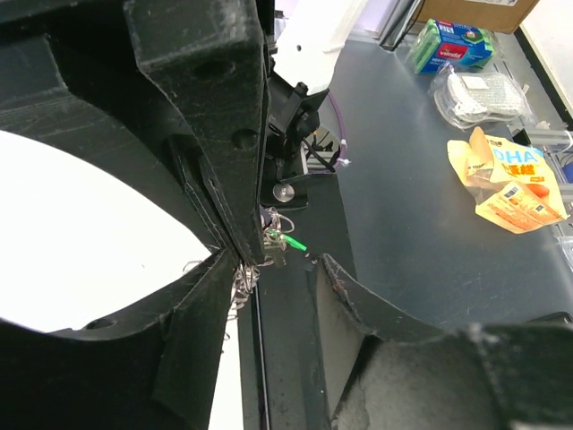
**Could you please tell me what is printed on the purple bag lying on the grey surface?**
The bag is actually orange, not purple; the visible letters look like "DHA".

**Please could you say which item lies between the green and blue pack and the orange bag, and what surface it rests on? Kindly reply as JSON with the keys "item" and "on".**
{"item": "clear plastic package with white contents", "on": "dark grey surface"}

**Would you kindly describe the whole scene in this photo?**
Black gripper parts fill the left and bottom of the view, above a dark grey surface with a white area at the left. On the right are several packaged items, including a crumpled bag, a clear plastic package and a small colourful pack. Another mechanical device with white and black parts and some wiring stands near the top centre.

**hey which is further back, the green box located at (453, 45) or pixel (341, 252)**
the green box located at (453, 45)

